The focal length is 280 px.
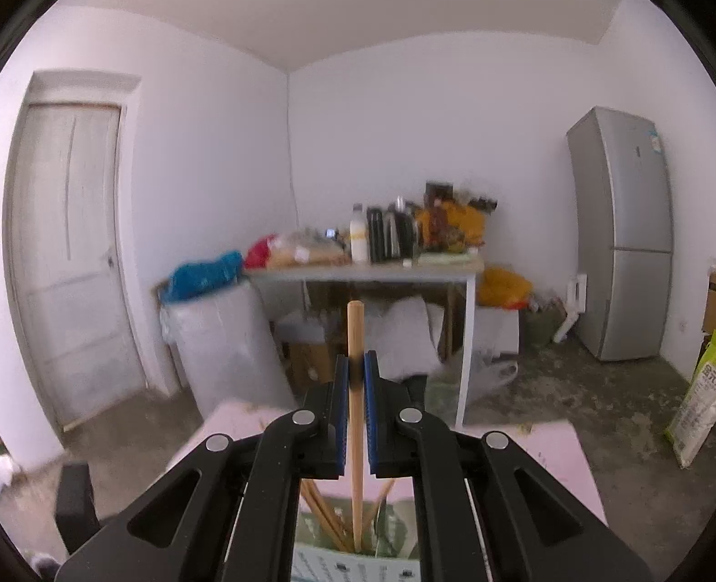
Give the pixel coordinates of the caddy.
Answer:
[338, 559]

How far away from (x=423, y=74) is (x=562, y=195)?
1531 millimetres

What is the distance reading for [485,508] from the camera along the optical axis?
0.162ft

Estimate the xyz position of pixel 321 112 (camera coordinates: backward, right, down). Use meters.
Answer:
(-2.285, -0.342, -1.714)

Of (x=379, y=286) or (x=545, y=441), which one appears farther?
(x=379, y=286)

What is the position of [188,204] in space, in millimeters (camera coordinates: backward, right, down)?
(-1552, -1121, -581)

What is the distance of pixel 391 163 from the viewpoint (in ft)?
7.040

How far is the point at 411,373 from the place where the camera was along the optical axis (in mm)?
1561

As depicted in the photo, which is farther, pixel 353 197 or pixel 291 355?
pixel 353 197

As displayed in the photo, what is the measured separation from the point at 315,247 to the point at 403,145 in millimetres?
1437

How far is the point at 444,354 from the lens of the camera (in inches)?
64.36

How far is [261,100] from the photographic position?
6.725 feet

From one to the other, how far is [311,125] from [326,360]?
7.205 ft

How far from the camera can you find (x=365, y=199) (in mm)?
2308

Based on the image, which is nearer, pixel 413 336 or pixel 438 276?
pixel 438 276

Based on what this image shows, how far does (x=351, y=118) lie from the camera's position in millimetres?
2190

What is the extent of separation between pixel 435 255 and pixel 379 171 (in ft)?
4.438

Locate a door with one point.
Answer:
(69, 248)

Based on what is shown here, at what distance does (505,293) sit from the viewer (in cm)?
180.1
